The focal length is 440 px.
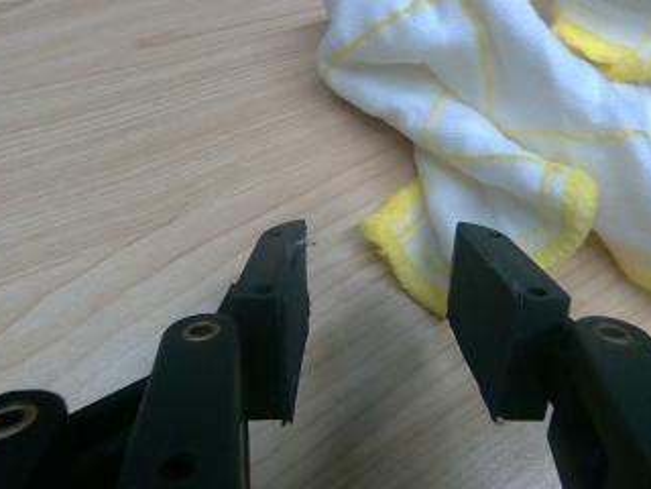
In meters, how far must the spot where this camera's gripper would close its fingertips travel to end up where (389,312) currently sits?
0.02

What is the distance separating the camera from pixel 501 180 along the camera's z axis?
114 millimetres

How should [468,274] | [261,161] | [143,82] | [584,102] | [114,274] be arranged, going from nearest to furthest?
[468,274], [584,102], [114,274], [261,161], [143,82]

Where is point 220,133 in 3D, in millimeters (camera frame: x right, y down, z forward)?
(-38, -40, 160)

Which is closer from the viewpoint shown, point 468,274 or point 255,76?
point 468,274

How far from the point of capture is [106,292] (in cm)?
12.8

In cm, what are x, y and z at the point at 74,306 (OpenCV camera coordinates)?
(-7.1, 1.7, 12.6)

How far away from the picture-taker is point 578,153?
11.4cm

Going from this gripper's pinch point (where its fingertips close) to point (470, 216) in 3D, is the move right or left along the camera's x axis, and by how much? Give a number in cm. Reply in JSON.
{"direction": "right", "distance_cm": 2.8}

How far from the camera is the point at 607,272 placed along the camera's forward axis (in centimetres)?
13.0

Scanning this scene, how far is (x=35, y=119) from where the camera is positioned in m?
0.16

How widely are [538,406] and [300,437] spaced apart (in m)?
0.06

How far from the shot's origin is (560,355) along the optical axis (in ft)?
0.23

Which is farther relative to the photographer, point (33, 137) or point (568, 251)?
point (33, 137)

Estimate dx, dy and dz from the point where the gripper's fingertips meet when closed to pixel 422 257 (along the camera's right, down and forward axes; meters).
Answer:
(0.015, -0.004, 0.016)

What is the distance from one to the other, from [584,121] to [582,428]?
8.0 centimetres

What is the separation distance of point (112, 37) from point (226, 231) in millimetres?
115

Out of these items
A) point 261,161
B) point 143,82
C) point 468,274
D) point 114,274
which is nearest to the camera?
point 468,274

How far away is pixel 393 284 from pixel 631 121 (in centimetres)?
7.4

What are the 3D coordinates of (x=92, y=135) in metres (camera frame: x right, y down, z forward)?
(-0.083, -0.039, 0.160)

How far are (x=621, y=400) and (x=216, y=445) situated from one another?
0.162 feet

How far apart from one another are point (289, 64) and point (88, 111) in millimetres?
79

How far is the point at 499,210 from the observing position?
11.8 centimetres

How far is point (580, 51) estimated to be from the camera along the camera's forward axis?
0.416 ft

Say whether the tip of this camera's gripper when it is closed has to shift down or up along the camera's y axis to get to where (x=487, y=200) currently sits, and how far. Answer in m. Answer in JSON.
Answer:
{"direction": "up", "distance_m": 0.020}

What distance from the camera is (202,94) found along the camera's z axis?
0.561 feet
